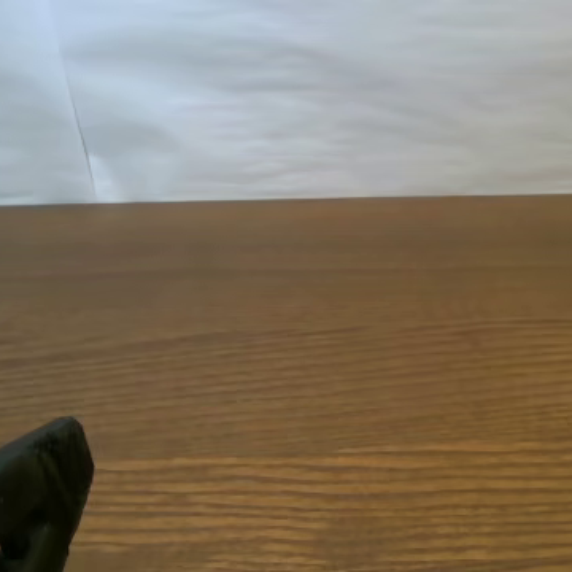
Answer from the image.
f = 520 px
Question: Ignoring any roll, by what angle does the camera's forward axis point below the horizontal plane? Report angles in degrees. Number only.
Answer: 32

